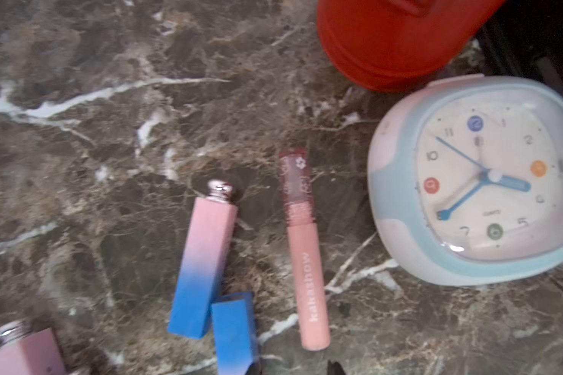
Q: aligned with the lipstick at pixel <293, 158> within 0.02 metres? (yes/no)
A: No
